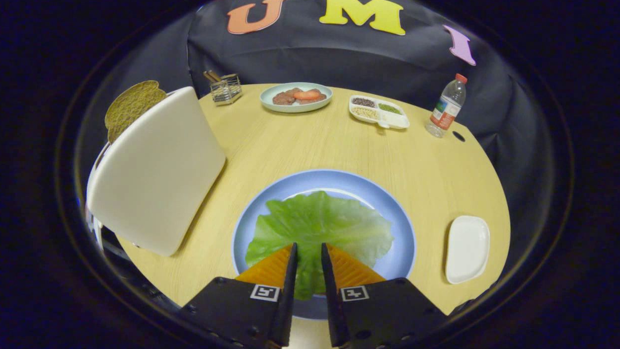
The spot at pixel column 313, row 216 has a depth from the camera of one hundred seventy-five millimetres.
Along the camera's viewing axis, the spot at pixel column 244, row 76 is five hundred ninety-six millimetres out.
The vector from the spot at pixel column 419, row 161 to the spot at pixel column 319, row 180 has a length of two hundred twenty-nine millimetres.
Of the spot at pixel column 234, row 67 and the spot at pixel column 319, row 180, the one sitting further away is the spot at pixel column 234, row 67.
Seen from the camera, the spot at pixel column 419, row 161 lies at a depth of two hundred seventy-eight millimetres.
